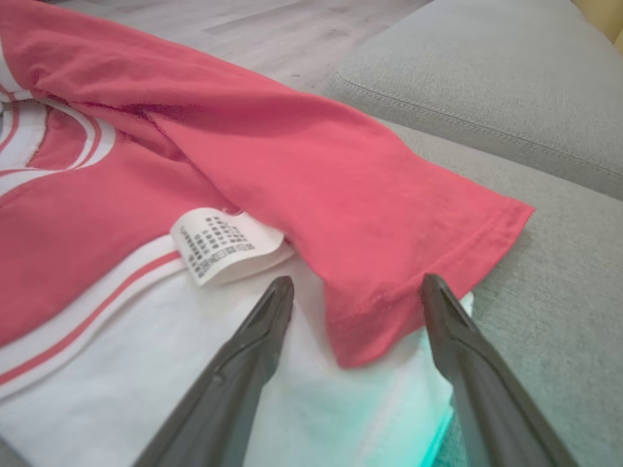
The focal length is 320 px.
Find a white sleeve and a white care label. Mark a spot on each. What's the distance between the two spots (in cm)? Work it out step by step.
White sleeve: at (131, 390), depth: about 9.2 cm
White care label: at (221, 249), depth: about 9.9 cm
Offset in the image plane: about 4.8 cm
Depth offset = 9.9 - 9.2 = 0.7 cm
Total distance = sqrt(offset in the image plane^2 + depth offset^2) = sqrt(4.8^2 + 0.7^2) = 4.9 cm
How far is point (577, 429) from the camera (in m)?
0.109
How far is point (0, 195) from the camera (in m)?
0.118
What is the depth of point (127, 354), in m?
0.096
